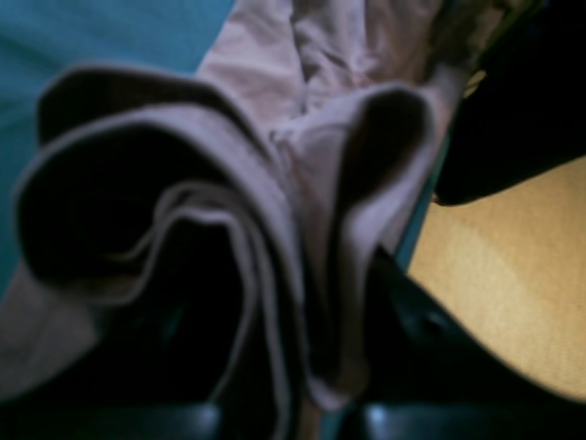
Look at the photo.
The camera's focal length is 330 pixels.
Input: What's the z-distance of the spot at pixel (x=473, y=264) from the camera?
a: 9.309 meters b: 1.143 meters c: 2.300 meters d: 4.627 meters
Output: b
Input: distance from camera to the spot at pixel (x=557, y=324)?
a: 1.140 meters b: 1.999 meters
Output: a
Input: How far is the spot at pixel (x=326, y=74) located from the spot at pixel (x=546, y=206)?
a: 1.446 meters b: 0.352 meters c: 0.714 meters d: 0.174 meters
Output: a
